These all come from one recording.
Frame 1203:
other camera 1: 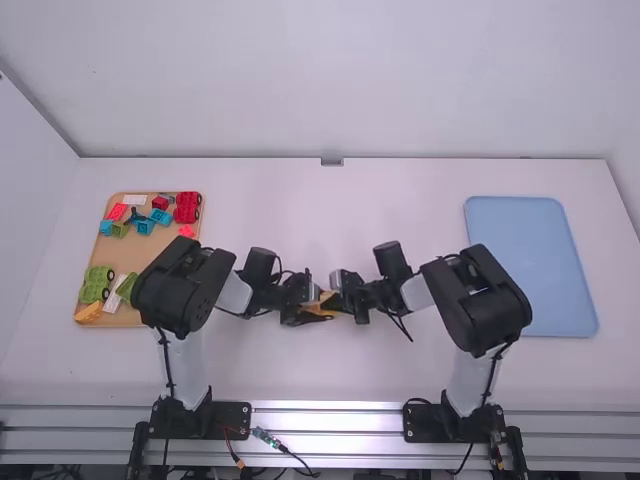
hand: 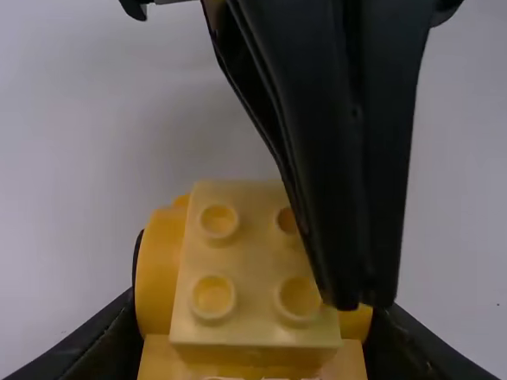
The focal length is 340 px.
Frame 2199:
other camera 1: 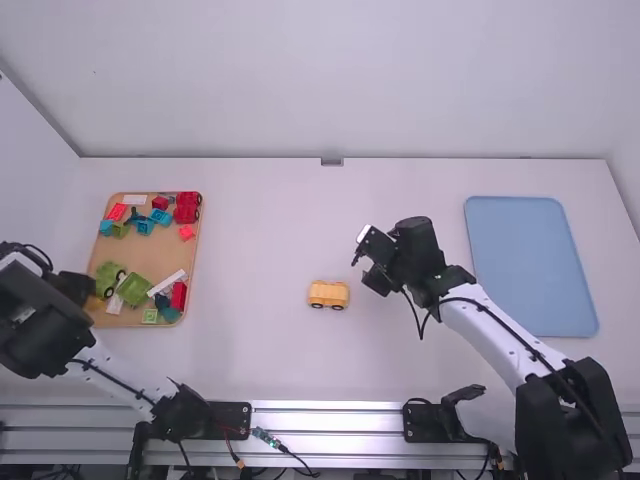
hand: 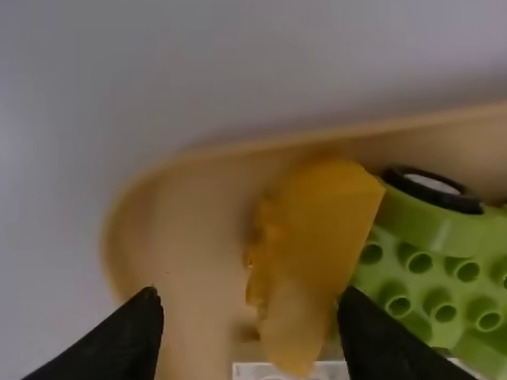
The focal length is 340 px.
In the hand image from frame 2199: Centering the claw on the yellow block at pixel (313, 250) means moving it 1.8 cm right and 1.6 cm up.
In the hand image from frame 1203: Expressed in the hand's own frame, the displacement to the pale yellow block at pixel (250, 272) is 0.0 cm right, 2.7 cm up and 1.7 cm back.
